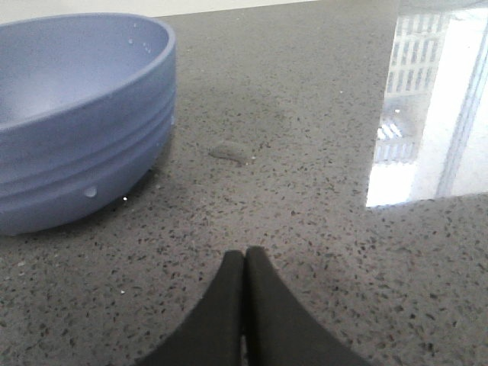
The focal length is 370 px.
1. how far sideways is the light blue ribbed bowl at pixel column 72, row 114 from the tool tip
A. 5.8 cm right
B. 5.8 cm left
B.
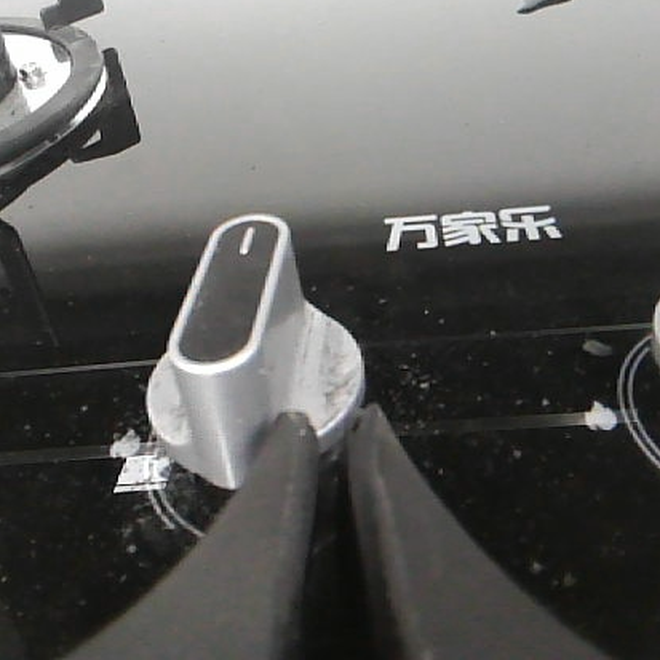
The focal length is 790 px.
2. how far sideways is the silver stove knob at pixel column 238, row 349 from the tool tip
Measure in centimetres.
1.4 cm left
